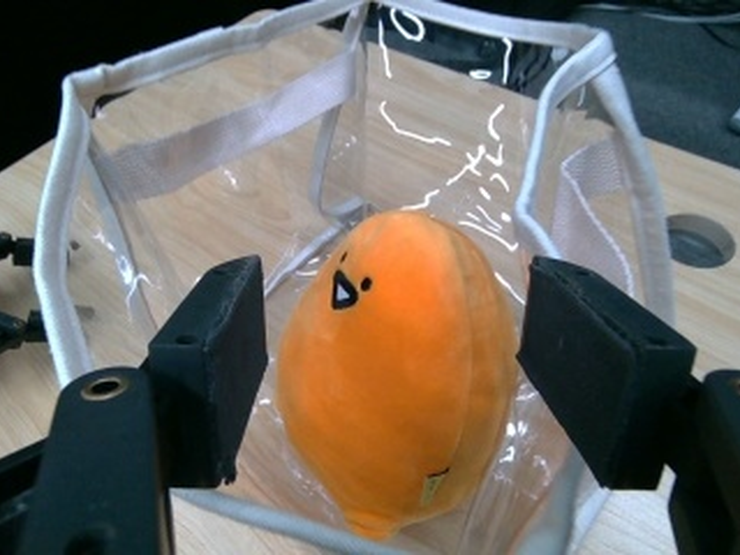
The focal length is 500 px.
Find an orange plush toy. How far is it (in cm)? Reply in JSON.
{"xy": [408, 382], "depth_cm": 18.8}
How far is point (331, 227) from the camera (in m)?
0.384
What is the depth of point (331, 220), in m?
0.377
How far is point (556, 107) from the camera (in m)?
0.166
